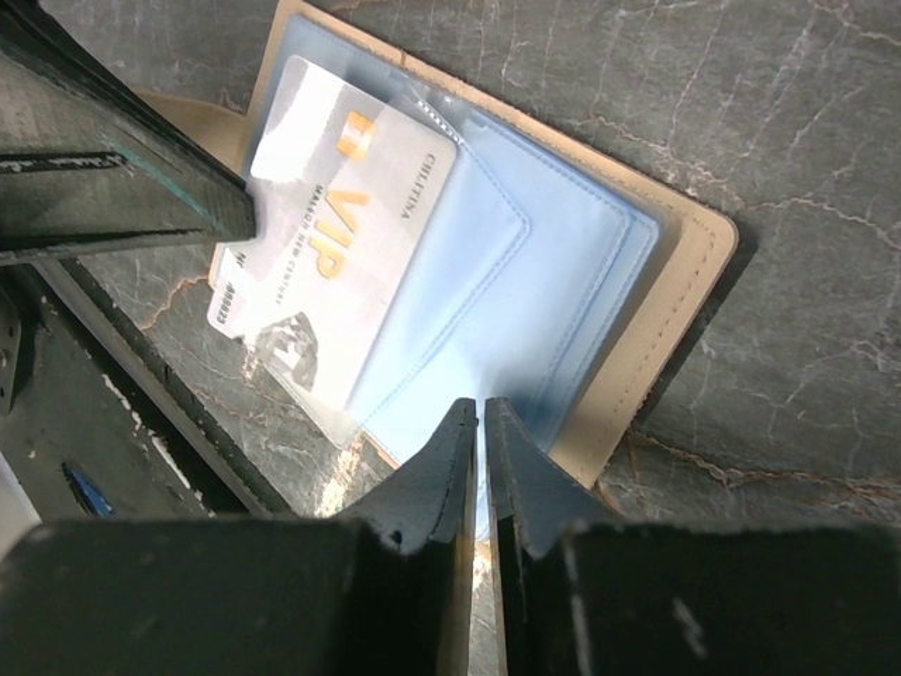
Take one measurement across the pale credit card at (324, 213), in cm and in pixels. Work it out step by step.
Real size: about 8.5 cm
Endpoints: (264, 350), (376, 98)
Size in the image = sqrt((376 - 264)^2 + (350 - 98)^2) = 276 px
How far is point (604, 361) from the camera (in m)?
0.137
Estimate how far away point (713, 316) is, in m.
0.127
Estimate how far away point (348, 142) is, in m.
0.169
